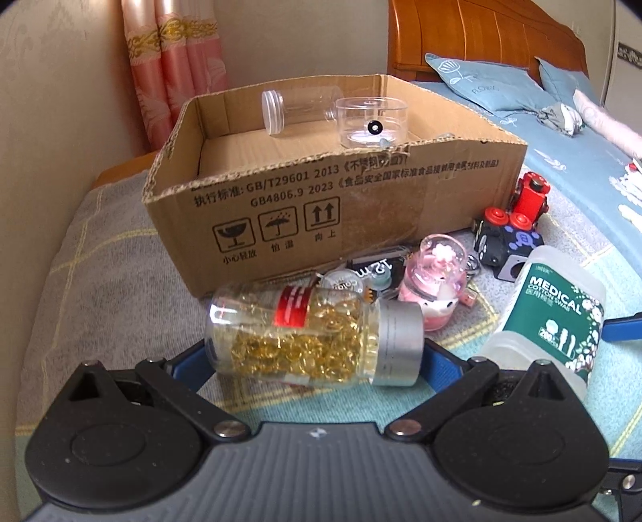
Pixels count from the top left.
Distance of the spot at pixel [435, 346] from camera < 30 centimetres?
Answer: yes
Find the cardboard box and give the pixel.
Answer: [341, 201]
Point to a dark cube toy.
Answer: [506, 245]
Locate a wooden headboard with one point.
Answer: [482, 40]
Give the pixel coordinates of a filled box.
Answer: not in this picture
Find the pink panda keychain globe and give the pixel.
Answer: [437, 281]
